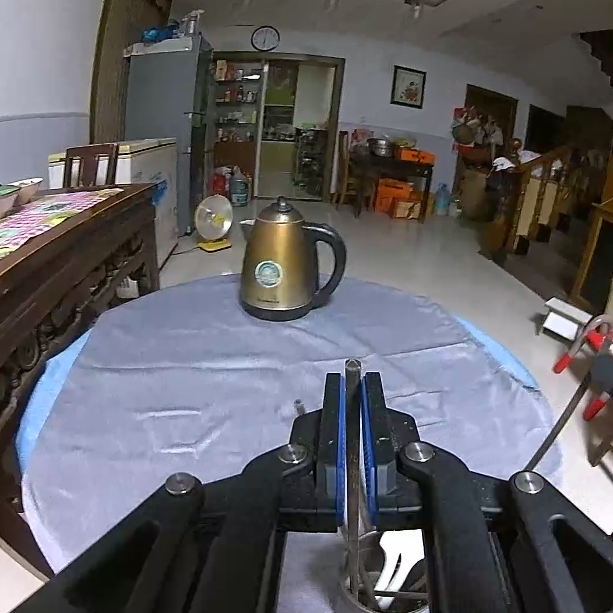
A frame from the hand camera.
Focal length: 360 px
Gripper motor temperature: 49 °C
Q1. Do you know how wide the gold electric kettle at <284, 264> is (inches)?
A1. approximately 8.1 inches

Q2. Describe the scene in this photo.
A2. A black gripper is held over a round table covered with a grey cloth, in a large room of a home. Around the room are dark wooden furniture, a tall fridge and a staircase with a wooden railing. A doorway at the back leads to another room.

Q3. Farther one, the round grey-clothed table at <208, 368> or the white spoon at <399, 567>?
A3. the round grey-clothed table

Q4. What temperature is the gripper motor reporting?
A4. 49 °C

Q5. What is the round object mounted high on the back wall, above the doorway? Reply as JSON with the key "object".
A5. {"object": "clock"}

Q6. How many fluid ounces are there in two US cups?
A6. Two US cups hold 16 US fluid ounces.

Q7. The white spoon at <399, 567> and the gold electric kettle at <284, 264>: distance (inches)?
A7. approximately 21.6 inches

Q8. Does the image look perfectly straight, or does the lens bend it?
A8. The wide-angle lens visibly bends the scene, especially towards the edges.

